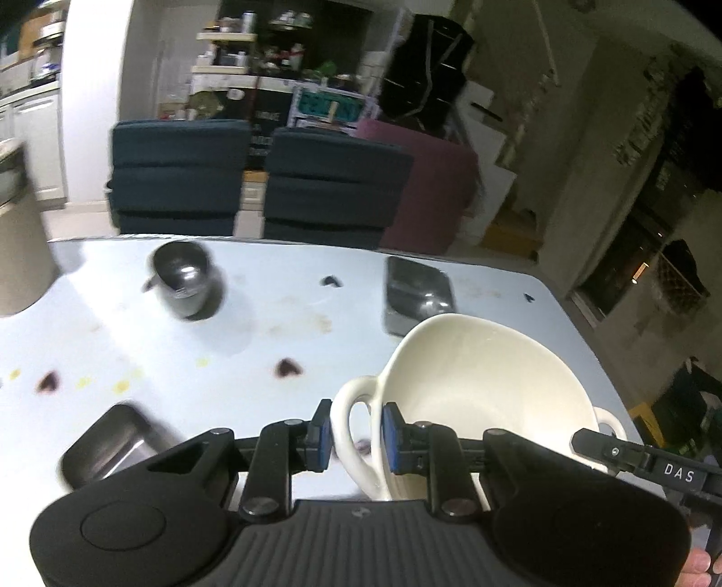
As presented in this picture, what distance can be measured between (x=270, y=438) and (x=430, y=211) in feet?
6.656

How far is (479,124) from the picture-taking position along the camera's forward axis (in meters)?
1.677

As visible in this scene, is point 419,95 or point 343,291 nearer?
point 343,291

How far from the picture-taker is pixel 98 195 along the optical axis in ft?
4.746

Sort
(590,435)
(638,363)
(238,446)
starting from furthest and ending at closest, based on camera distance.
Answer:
(638,363) > (590,435) > (238,446)

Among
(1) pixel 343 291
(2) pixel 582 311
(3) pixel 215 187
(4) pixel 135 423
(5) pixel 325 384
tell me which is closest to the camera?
(4) pixel 135 423

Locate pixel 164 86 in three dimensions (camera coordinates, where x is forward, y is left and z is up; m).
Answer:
(1.428, 1.226, 1.535)

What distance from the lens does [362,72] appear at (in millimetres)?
1571

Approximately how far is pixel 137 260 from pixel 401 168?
0.677 metres

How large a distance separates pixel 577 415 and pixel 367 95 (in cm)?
188.0

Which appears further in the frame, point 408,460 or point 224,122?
point 224,122

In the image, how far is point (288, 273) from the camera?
46.2 cm

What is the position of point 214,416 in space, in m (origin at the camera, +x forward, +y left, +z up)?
(0.293, 0.139, -0.082)

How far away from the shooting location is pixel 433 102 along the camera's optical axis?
1.503 meters

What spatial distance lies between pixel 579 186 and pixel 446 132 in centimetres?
125.4

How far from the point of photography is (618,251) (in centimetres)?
191.9

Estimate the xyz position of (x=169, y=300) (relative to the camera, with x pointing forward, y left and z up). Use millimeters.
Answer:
(335, 214, 34)

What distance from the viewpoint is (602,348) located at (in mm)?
1986

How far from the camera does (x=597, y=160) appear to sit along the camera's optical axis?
71.68 inches

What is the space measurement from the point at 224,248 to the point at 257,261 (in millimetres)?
60

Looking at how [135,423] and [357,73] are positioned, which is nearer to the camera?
[135,423]

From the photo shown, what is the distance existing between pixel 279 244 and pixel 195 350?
23.5 cm

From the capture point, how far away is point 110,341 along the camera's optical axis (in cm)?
30.4
